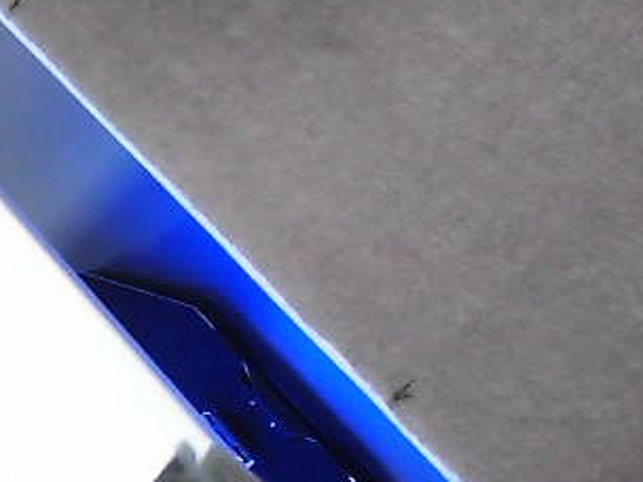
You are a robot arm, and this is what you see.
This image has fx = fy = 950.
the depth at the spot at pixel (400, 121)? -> 352 mm
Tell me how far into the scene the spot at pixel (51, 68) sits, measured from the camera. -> 371 mm
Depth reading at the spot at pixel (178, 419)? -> 336 mm
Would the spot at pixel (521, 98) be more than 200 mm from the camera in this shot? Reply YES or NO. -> YES
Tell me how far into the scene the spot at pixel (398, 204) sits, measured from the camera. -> 346 mm
